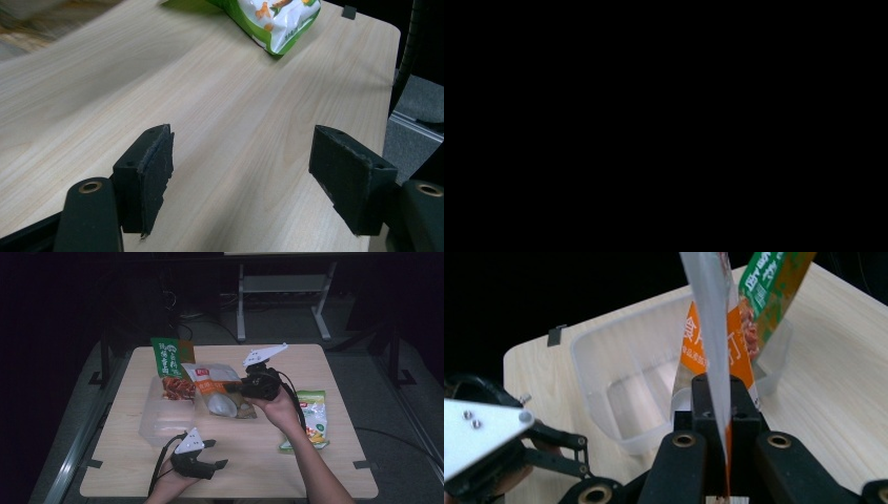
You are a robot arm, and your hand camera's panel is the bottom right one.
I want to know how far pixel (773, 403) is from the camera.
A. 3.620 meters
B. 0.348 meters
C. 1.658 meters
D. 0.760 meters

B. 0.348 meters

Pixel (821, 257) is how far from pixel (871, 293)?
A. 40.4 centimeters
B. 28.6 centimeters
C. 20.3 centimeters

B. 28.6 centimeters

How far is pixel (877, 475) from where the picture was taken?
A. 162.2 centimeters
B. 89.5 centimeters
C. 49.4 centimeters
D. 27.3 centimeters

D. 27.3 centimeters

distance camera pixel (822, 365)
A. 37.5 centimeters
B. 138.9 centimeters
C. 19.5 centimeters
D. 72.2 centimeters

A. 37.5 centimeters

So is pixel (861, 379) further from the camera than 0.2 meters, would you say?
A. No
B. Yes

B. Yes

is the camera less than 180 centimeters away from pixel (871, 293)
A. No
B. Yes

B. Yes

